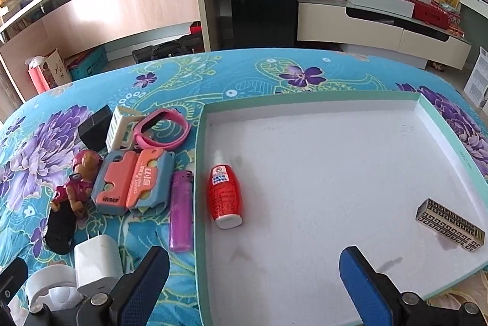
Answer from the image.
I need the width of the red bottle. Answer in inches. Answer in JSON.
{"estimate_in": 1.1}

